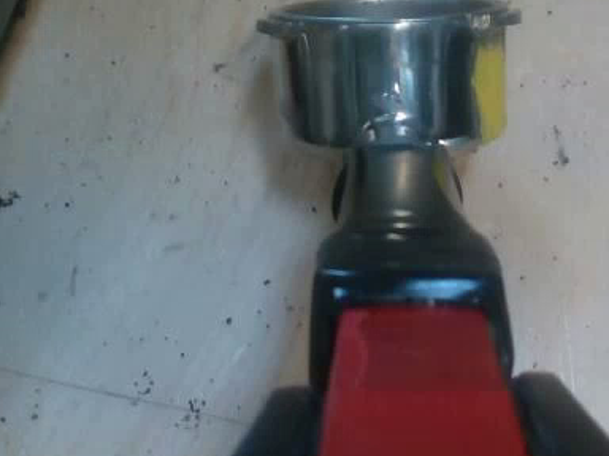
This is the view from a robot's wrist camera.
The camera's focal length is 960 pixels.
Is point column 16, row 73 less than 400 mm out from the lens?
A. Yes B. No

A

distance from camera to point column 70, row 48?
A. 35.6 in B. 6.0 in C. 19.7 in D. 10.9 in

D

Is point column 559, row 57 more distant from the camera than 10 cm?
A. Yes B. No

A

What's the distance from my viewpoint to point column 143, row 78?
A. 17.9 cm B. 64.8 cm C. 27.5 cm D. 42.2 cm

C

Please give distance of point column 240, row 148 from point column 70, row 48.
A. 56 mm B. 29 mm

A

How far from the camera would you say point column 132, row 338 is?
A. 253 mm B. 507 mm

A

